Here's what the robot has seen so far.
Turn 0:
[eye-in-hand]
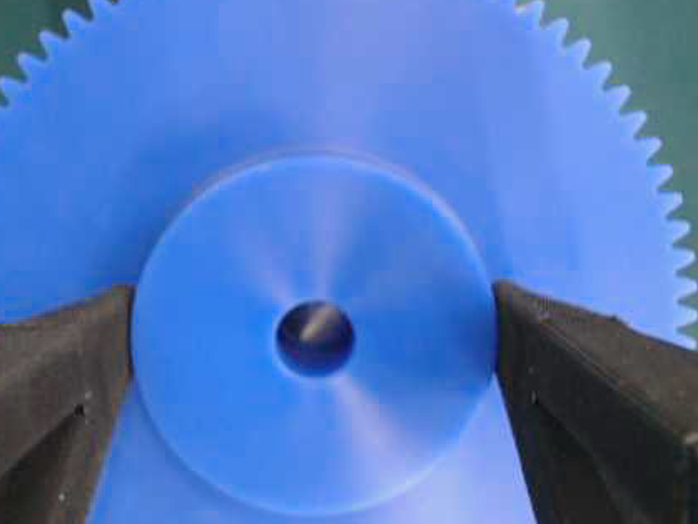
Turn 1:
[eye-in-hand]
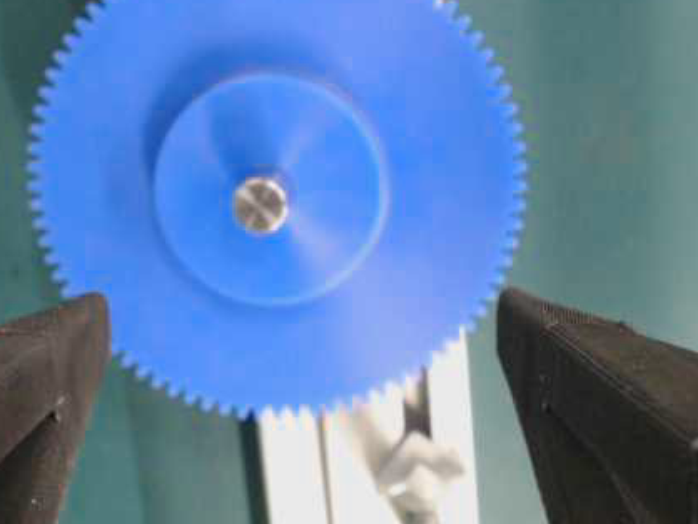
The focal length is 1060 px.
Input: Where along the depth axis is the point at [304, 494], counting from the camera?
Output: 316 mm
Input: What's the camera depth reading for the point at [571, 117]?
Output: 315 mm
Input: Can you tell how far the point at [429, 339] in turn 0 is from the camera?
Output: 163 mm
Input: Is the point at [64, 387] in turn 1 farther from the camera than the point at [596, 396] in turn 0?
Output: yes
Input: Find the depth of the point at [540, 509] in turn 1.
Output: 346 mm
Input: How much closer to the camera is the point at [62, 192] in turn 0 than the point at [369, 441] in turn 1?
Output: 133 mm
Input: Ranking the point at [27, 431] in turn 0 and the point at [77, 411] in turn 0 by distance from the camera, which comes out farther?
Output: the point at [77, 411] in turn 0
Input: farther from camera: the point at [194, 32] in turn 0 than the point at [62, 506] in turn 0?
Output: yes
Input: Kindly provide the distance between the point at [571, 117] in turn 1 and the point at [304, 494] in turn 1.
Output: 137 mm
